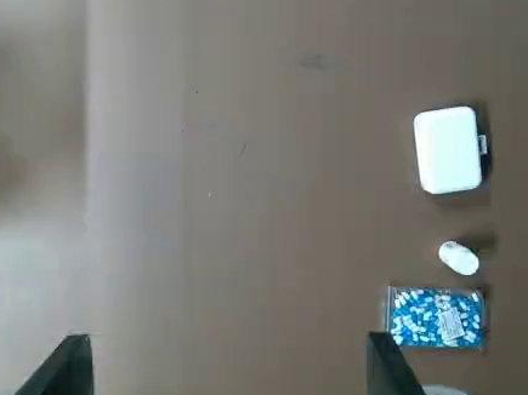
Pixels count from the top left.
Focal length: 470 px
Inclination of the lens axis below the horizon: 82°
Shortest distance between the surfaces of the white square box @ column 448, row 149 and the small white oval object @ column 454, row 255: 7.0 cm
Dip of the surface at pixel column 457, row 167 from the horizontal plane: 3°
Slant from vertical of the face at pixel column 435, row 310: 87°
